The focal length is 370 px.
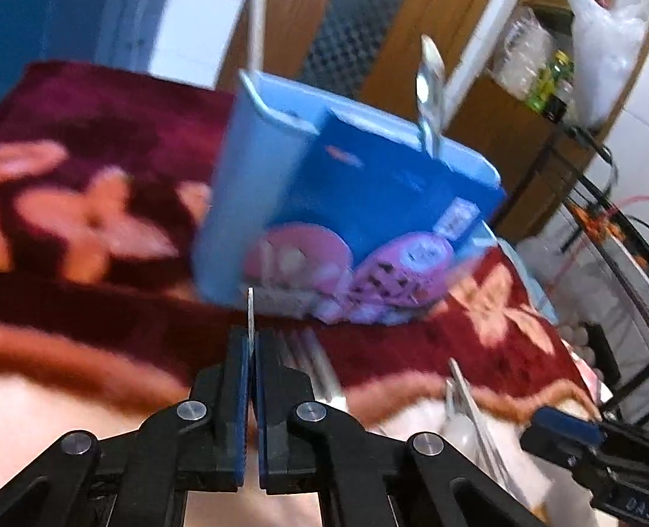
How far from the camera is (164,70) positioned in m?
1.27

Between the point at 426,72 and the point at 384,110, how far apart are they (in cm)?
134.1

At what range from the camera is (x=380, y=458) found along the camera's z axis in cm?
7.6

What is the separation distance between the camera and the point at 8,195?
6.36 inches

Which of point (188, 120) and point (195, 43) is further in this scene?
point (195, 43)

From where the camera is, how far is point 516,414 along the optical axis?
24.1 cm

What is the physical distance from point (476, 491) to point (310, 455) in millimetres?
38

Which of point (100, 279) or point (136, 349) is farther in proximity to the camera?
point (100, 279)

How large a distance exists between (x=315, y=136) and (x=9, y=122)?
0.26 m

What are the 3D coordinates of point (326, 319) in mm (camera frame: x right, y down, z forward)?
(2, 33, 217)

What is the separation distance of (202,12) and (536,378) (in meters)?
1.50

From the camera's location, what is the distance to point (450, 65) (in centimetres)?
130.2

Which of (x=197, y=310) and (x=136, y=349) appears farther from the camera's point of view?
(x=197, y=310)

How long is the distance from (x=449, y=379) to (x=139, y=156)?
276 mm

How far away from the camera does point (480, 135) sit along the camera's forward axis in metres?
1.12

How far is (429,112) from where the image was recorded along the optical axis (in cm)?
22.0

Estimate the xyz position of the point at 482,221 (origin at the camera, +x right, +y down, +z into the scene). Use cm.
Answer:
(9.3, -2.3, 20.2)

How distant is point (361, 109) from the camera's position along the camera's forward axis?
0.668 ft

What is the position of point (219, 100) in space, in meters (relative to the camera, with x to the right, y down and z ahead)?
(-0.118, -0.191, 0.391)

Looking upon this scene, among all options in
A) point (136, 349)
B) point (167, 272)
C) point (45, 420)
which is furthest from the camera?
point (167, 272)

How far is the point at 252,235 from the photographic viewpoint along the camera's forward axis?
6.56 inches

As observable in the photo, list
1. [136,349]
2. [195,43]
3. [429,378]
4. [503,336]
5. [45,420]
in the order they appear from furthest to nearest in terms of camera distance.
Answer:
[195,43], [503,336], [429,378], [136,349], [45,420]

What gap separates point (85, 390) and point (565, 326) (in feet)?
2.27
